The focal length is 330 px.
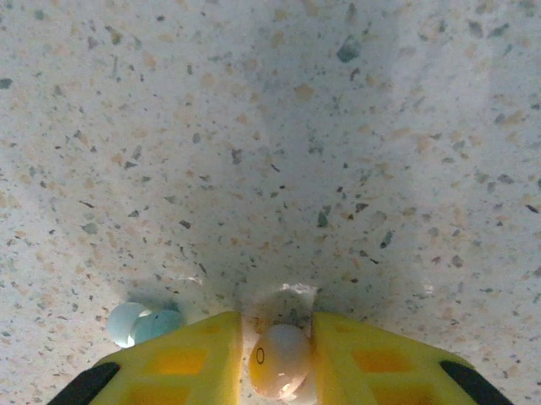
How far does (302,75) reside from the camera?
6.8 cm

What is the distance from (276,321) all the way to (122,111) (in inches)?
2.64

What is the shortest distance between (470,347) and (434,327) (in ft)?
0.039

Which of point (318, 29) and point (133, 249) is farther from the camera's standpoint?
point (133, 249)

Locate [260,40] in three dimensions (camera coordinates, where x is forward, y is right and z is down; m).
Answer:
(0.066, -0.002, -0.033)

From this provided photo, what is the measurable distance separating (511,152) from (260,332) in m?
0.077

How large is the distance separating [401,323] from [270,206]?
0.048 m

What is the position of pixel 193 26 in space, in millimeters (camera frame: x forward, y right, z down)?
(67, -16, -36)

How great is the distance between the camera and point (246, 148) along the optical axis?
7.5cm

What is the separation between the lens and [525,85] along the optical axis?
0.063 metres

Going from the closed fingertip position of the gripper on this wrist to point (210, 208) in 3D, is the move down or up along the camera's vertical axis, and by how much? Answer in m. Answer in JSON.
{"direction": "up", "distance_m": 0.034}

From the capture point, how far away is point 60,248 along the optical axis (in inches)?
3.66

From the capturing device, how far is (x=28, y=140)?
0.081 meters

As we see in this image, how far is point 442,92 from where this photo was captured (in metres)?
0.065

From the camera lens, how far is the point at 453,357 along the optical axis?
0.211 ft

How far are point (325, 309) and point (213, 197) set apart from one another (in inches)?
1.67

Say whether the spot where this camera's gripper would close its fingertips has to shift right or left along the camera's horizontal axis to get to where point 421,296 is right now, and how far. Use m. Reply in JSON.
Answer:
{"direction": "right", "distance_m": 0.037}

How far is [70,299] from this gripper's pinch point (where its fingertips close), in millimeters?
64

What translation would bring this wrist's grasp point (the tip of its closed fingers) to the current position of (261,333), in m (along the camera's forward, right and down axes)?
(0.003, -0.004, 0.003)

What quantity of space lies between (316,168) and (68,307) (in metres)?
0.087

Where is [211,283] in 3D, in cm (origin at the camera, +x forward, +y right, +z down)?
(9.1, -1.7, 2.2)

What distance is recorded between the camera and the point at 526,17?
5.9 centimetres

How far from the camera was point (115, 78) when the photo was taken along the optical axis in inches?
2.86

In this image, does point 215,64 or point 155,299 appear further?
point 155,299
